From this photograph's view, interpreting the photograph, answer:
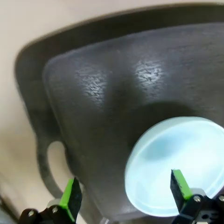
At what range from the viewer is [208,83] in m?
0.165

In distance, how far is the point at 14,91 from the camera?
171mm

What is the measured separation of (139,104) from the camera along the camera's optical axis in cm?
17.3

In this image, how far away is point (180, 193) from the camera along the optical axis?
110 millimetres

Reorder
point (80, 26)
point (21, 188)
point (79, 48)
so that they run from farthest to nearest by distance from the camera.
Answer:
point (21, 188) > point (79, 48) > point (80, 26)

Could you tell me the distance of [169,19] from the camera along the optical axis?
0.451 feet

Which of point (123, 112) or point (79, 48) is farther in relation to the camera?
point (123, 112)

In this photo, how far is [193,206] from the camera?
8.9 centimetres

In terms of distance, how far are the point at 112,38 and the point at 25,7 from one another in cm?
10.4

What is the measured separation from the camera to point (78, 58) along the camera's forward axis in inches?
6.24

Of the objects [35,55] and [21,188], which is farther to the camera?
[21,188]

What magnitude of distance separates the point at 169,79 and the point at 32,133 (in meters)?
0.167

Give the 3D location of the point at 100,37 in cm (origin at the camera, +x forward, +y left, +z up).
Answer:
(14.8, 1.1, 6.9)

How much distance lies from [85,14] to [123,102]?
98mm

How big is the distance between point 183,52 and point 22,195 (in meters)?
0.299

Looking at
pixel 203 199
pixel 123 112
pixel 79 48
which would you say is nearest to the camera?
pixel 203 199

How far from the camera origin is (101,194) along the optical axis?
0.213 metres

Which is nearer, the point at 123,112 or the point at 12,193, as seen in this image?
the point at 123,112

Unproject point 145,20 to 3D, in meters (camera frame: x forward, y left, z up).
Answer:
(0.135, -0.029, 0.082)

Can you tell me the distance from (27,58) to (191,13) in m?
0.159

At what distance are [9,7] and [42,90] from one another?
4.23 inches

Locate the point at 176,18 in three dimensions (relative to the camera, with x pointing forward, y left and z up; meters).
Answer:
(0.137, -0.061, 0.090)

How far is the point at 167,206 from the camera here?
155mm
